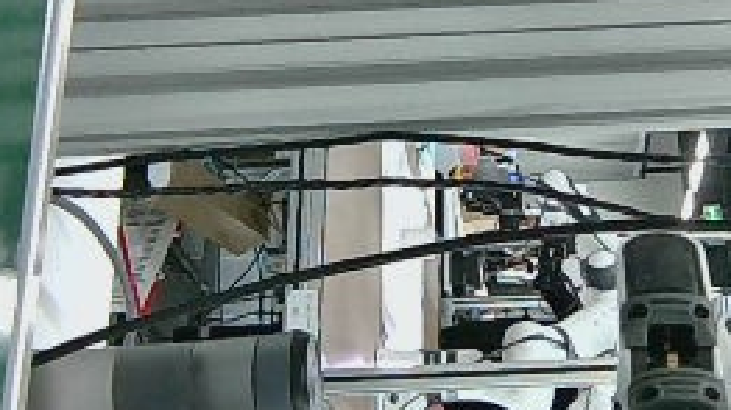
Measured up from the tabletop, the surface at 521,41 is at 11.5 cm.
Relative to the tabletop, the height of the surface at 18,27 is 0.0 cm.
